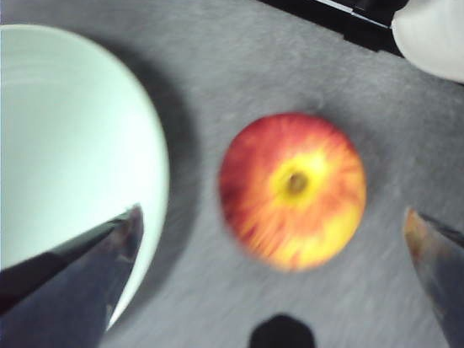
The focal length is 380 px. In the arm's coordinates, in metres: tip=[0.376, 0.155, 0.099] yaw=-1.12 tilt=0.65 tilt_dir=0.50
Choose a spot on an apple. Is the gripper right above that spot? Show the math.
Apple: at (292, 191)
Going straight down, the gripper lands at: (277, 222)
Error right in the image ~ 0.007 m
Error up in the image ~ 0.014 m
Image right, in the arm's axes = (cos(yaw), sin(yaw)) = (cos(-1.12), sin(-1.12)) = (0.436, -0.900)
Image up, in the arm's axes = (-sin(yaw), cos(yaw)) = (0.900, 0.436)
Move = error right * image right + error up * image up = 0.007 * (0.436, -0.900) + 0.014 * (0.900, 0.436) = (0.016, 0.000) m
Goal = tip + move = (0.376, 0.155) + (0.016, 0.000) = (0.392, 0.155) m
Distance to move = sqrt(0.016**2 + 0.000**2) = 0.016 m
Lined up (within 0.02 m)? 0.016 < 0.02, so yes
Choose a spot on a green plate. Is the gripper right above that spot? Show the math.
Green plate: at (68, 162)
Going straight down, the gripper lands at: (277, 222)
Error right in the image ~ -0.130 m
Error up in the image ~ 0.041 m
Image right, in the arm's axes = (cos(yaw), sin(yaw)) = (cos(-1.12), sin(-1.12)) = (0.436, -0.900)
Image up, in the arm's axes = (-sin(yaw), cos(yaw)) = (0.900, 0.436)
Move = error right * image right + error up * image up = -0.130 * (0.436, -0.900) + 0.041 * (0.900, 0.436) = (-0.020, 0.135) m
Goal = tip + move = (0.376, 0.155) + (-0.020, 0.135) = (0.356, 0.290) m
Distance to move = sqrt((-0.020)**2 + 0.135**2) = 0.136 m
Lined up (within 0.02 m)? 0.136 >= 0.02, so no
